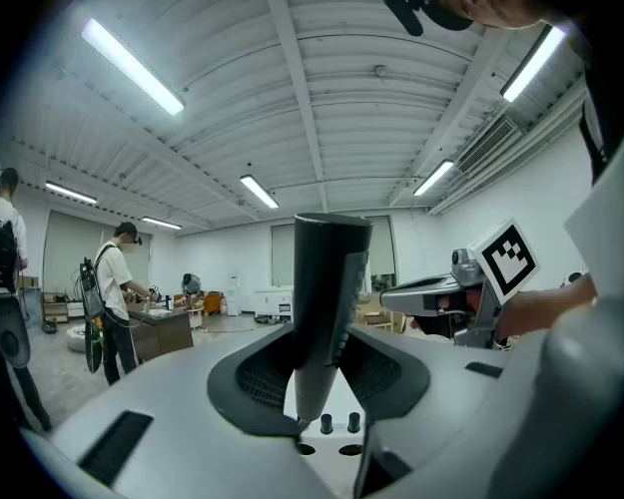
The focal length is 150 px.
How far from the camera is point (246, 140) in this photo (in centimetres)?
166.1

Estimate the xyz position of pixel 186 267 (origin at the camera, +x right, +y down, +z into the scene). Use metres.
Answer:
(-4.500, 0.667, 4.509)

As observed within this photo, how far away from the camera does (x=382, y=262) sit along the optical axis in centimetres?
378.9

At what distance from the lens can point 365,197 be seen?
11.617 feet

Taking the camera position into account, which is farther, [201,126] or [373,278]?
[373,278]

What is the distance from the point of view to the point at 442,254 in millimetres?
3351

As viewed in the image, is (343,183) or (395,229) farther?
(395,229)

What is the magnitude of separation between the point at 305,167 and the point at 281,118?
1016 millimetres

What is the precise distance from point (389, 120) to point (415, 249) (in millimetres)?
3224

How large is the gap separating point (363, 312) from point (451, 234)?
130.00 inches

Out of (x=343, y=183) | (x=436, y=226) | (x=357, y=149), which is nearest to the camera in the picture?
(x=357, y=149)

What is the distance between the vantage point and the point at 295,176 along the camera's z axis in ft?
8.64

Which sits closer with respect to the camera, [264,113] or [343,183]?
[264,113]

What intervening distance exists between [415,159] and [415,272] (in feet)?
9.07

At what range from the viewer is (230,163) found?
205.6 centimetres

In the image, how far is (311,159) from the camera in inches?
86.46

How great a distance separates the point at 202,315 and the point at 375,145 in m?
5.50

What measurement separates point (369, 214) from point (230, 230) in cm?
426.0

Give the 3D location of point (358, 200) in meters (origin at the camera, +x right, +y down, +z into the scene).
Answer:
(1.213, -1.285, 3.707)

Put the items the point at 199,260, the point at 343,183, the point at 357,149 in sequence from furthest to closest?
the point at 199,260 > the point at 343,183 > the point at 357,149

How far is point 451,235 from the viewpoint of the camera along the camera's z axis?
10.321 ft

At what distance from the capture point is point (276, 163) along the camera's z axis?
7.281 ft

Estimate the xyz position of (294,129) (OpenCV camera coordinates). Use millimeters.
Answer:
(-230, -1501, 1583)
